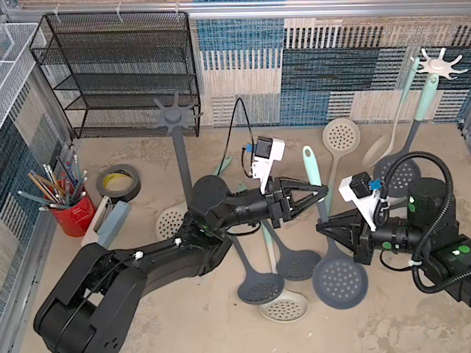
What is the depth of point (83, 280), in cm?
49.8
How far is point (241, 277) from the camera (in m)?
0.935
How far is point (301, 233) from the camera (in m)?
1.013
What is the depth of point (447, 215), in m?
0.609
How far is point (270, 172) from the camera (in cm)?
70.6
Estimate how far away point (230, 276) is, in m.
0.941
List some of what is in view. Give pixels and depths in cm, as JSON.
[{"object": "black wire mesh shelf", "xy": [111, 72], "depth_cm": 110.2}, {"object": "black tape roll", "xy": [136, 179], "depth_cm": 108.8}, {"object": "white skimmer", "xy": [341, 136], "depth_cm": 117.5}, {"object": "red pencil cup", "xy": [72, 211], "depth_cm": 93.2}]
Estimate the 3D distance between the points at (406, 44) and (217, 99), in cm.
52.1
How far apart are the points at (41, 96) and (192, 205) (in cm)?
69.2
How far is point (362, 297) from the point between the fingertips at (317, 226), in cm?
15.8
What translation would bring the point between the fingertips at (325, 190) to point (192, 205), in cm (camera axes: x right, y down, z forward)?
-21.8, 1.9, -7.5
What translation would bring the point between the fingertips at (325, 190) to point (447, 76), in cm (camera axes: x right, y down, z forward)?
22.6, -20.4, 3.4
